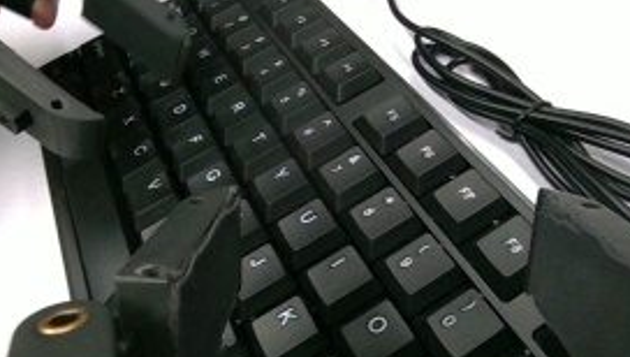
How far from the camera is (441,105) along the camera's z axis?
18.7cm

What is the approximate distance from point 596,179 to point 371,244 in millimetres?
70

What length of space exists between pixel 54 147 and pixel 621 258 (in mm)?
172

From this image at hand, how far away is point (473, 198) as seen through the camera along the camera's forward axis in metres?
0.134

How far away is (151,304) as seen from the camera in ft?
0.215

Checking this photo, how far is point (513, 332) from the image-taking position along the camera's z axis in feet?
0.378

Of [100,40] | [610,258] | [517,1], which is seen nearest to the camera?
[610,258]

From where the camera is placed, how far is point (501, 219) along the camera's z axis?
132 millimetres

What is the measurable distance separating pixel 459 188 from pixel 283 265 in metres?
0.054

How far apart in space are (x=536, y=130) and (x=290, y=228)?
84mm

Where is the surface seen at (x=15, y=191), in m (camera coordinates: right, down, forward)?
(-0.123, 0.005, 0.210)

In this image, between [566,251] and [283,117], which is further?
[283,117]

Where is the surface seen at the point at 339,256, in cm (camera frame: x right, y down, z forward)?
(0.7, 2.1, 13.5)

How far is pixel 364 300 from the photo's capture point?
0.129 metres

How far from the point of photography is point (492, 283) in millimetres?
123

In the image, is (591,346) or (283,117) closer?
(591,346)

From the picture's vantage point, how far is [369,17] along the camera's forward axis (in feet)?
0.745

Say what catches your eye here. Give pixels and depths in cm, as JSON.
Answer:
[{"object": "keys", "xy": [364, 223], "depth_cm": 13.9}]
